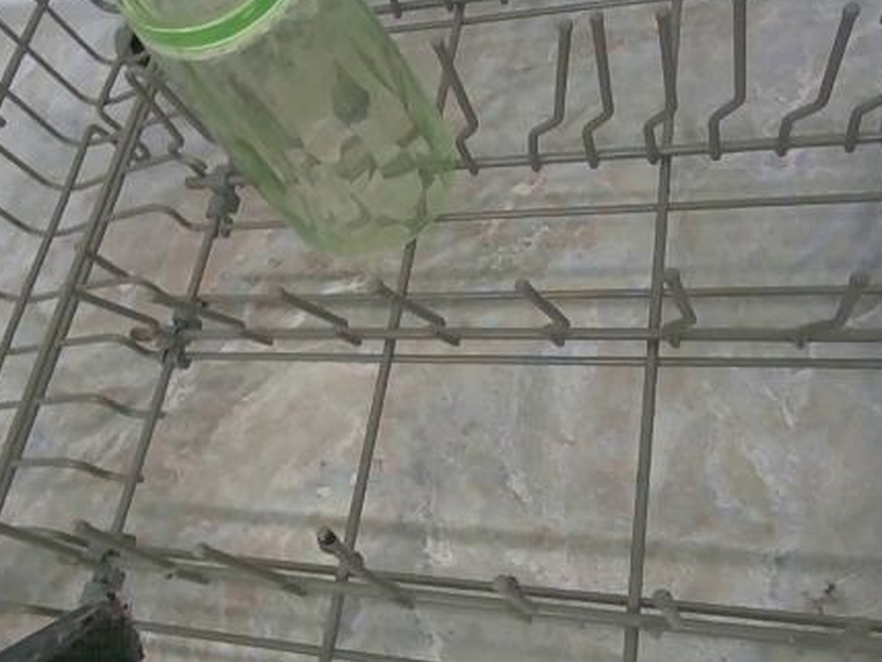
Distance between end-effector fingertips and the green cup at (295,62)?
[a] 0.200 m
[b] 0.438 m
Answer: [a]
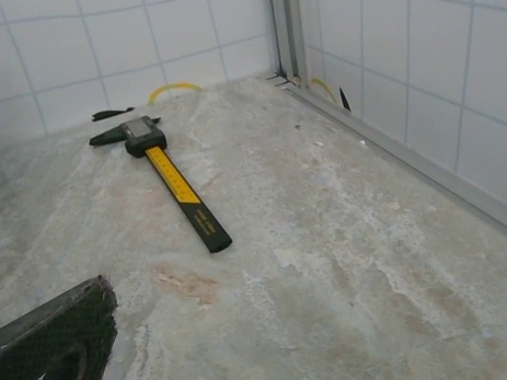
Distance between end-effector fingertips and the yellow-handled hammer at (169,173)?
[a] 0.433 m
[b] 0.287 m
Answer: [b]
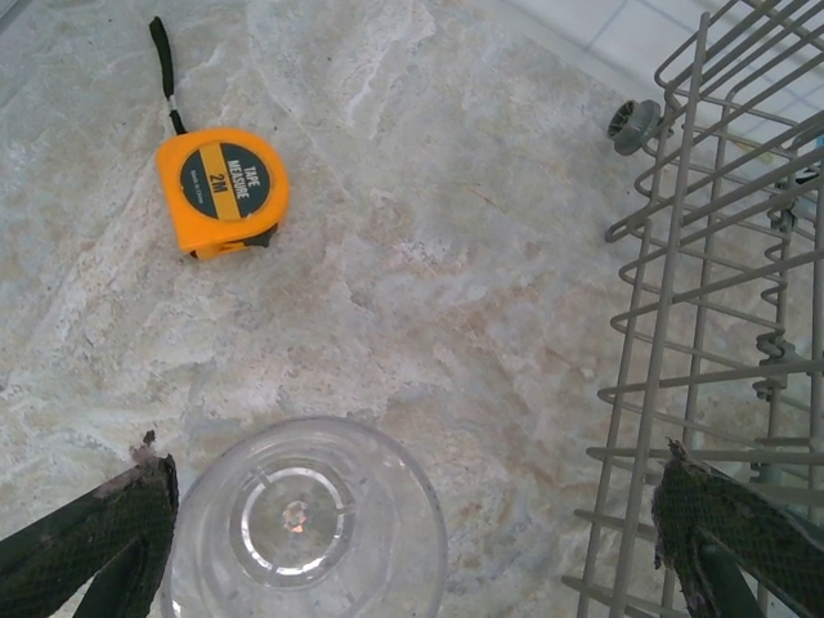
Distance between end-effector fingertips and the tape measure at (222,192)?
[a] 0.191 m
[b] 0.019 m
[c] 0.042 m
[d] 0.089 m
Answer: [a]
